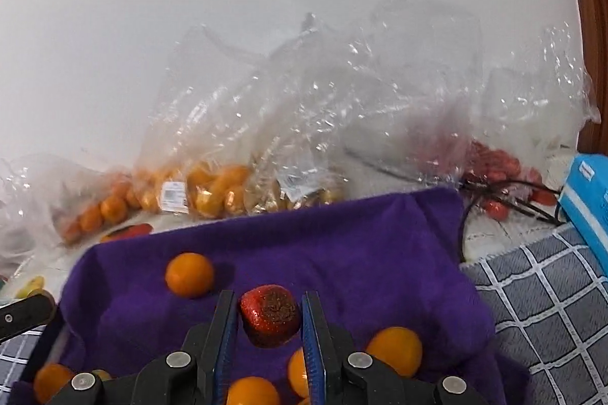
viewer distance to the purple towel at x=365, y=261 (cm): 24
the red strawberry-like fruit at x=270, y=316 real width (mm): 21
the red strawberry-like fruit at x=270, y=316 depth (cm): 11
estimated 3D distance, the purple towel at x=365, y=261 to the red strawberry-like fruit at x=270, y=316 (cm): 15
